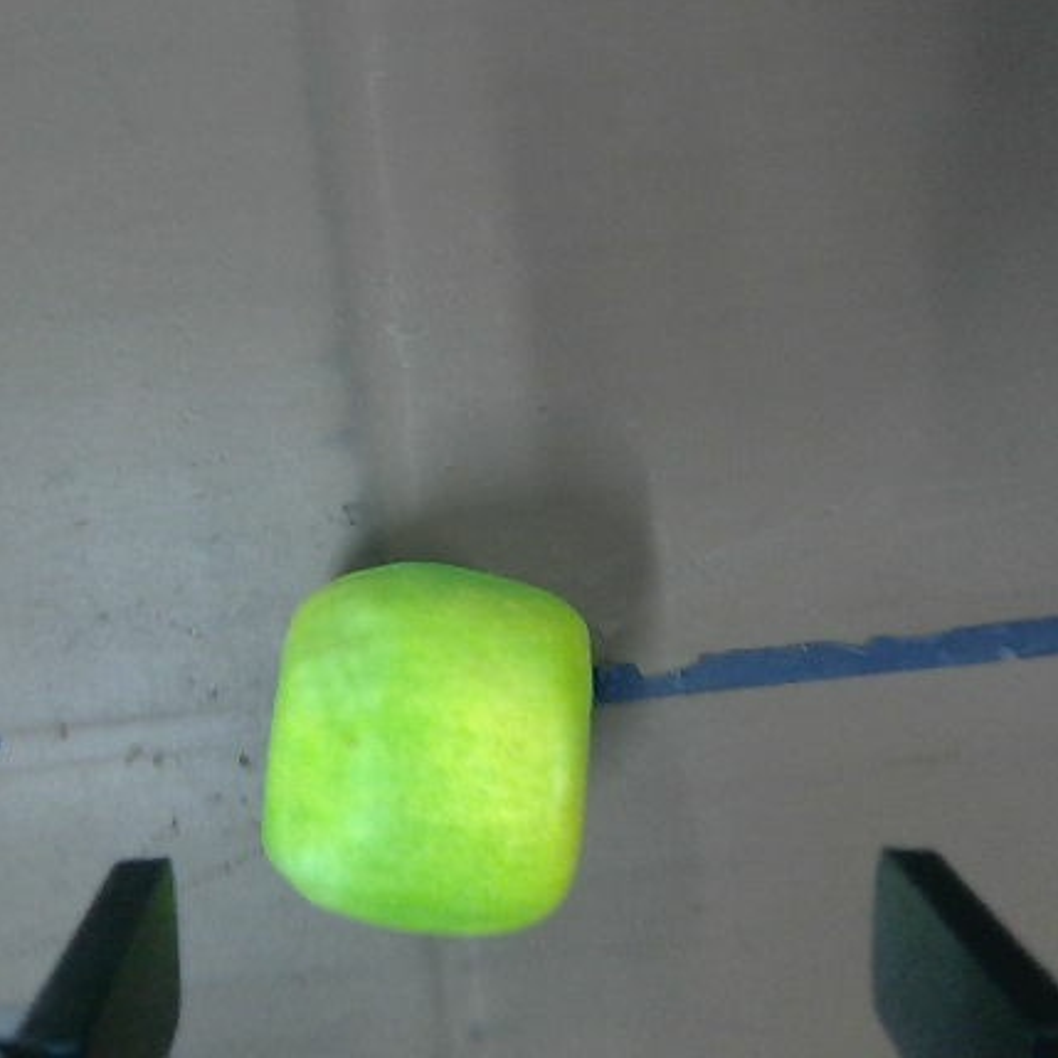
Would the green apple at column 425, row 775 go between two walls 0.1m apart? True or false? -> true
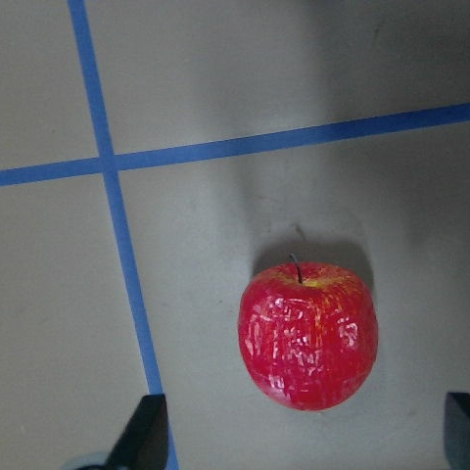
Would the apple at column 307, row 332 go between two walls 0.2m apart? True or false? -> true
